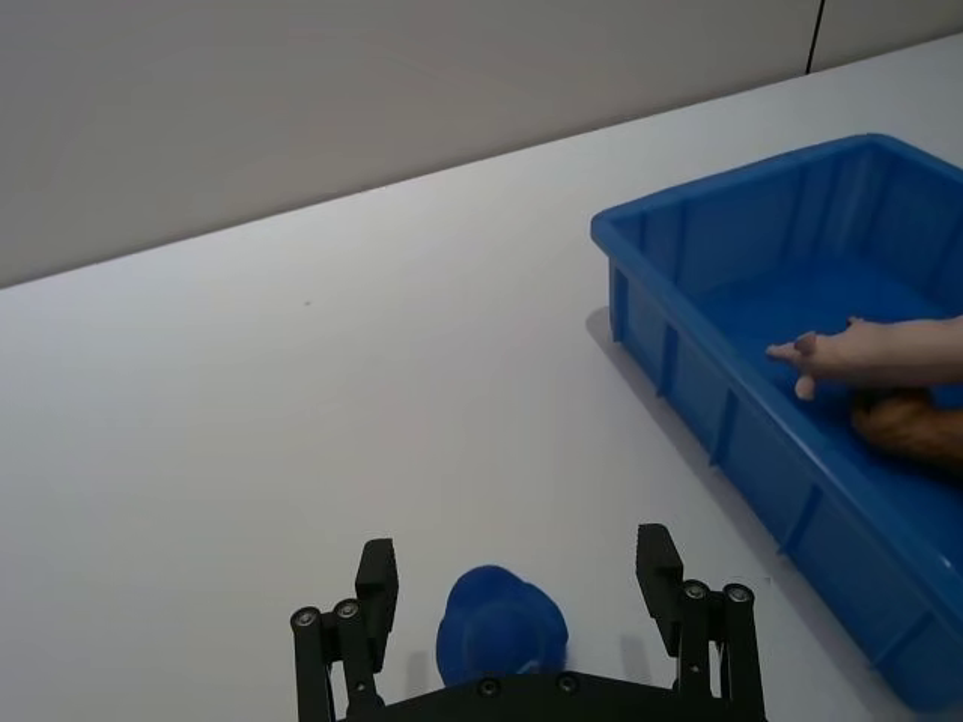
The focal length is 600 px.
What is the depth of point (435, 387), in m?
0.304
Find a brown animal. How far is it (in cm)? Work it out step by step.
Location: (912, 426)
Edge pixels: (901, 456), (923, 389)
Size in the image = √((923 - 901)² + (456 - 389)²) = 71 px
Physical size ≈ 2.9 cm
Distance from the camera = focal length · physical size / size in the image = 600 · 2.9 / 71 = 24.5 cm
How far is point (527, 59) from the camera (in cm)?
45.6
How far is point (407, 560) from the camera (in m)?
0.245
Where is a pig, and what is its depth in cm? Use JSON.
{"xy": [882, 352], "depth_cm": 23.2}
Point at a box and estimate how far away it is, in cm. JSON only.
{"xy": [707, 346], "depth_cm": 22.1}
